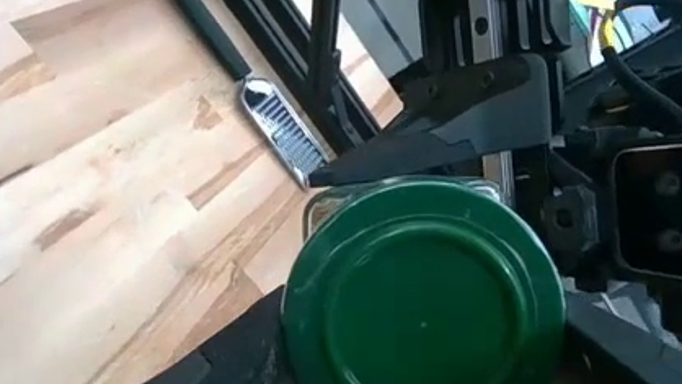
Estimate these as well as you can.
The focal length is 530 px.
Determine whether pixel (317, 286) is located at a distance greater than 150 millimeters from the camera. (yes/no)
No.
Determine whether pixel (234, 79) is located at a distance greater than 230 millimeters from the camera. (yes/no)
Yes.
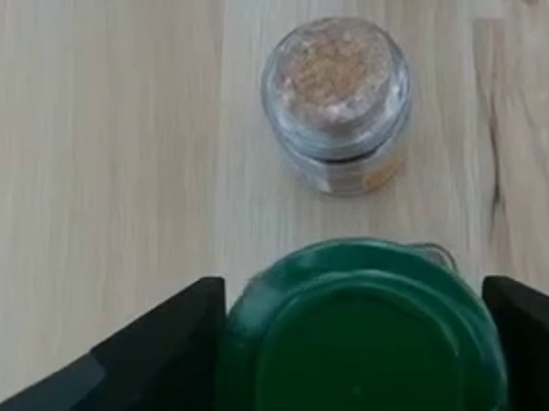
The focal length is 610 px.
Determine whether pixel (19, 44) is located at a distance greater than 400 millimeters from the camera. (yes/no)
No.
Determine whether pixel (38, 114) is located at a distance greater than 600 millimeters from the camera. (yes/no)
No.
